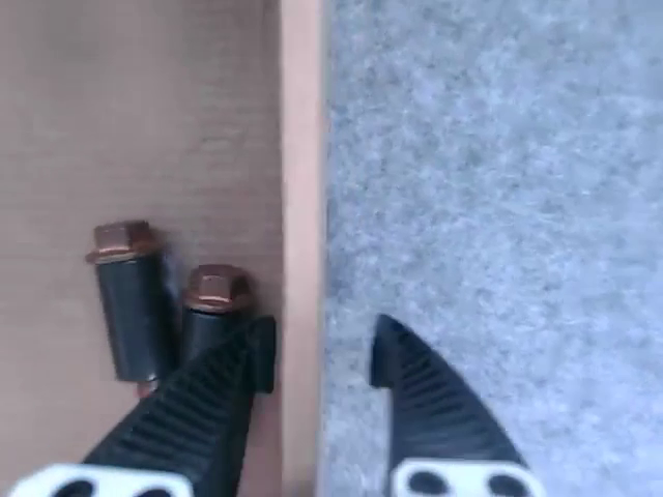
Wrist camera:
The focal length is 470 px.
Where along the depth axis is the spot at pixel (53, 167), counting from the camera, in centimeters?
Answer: Roughly 13.2 centimetres.
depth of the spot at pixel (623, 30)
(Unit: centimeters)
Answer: Close to 12.7 centimetres.
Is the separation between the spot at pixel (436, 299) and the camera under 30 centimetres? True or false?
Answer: true
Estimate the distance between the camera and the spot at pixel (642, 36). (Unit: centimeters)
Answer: Somewhere near 12.6 centimetres.
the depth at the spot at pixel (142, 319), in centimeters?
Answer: Around 12.7 centimetres.
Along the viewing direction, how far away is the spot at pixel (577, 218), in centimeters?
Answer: I'd say 13.5 centimetres.
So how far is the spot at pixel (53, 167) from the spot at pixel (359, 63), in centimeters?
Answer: Somewhere around 9.2 centimetres.
